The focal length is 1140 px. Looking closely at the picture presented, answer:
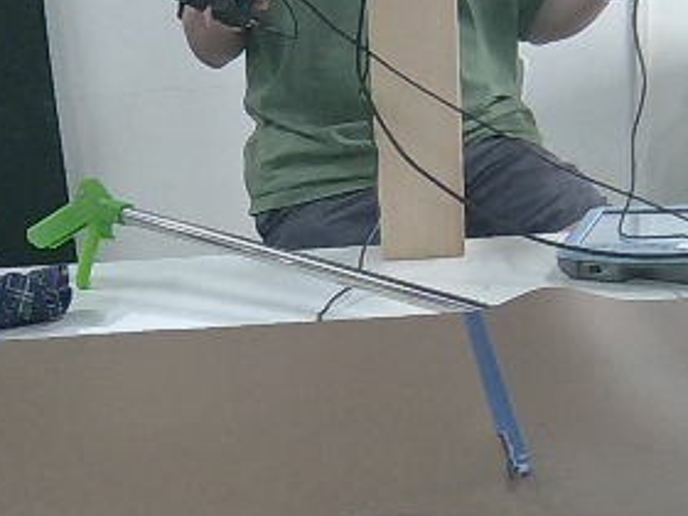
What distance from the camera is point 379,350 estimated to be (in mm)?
624

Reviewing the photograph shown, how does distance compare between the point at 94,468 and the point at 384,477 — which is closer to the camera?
the point at 384,477

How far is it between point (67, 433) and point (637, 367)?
0.910 ft

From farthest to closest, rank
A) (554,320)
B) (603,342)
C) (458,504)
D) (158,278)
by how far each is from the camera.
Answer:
(158,278)
(554,320)
(603,342)
(458,504)

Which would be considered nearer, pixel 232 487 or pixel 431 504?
pixel 431 504

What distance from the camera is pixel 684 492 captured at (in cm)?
42.2

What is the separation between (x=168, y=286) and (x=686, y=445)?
0.849 meters

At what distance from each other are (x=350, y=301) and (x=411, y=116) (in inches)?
9.65

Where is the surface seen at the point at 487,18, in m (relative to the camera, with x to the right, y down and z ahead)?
(0.202, -0.334, 1.664)

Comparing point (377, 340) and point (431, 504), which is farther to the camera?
point (377, 340)

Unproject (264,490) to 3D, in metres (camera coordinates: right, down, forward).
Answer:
(-0.032, 0.093, 0.451)

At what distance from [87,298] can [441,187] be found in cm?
40.3

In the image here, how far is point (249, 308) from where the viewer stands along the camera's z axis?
3.699 ft

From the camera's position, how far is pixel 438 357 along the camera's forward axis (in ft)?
1.976

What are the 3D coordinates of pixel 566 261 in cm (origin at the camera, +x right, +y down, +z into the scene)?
(22.2, 0.5, 115.6)

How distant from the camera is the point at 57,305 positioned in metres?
1.133

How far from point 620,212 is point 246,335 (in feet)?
2.409

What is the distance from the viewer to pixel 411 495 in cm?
43.6

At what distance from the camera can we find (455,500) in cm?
42.8

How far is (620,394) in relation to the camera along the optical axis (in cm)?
52.8

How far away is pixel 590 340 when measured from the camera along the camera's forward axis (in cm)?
61.1

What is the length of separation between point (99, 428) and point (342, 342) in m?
0.159

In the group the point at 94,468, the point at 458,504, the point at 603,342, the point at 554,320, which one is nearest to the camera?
the point at 458,504
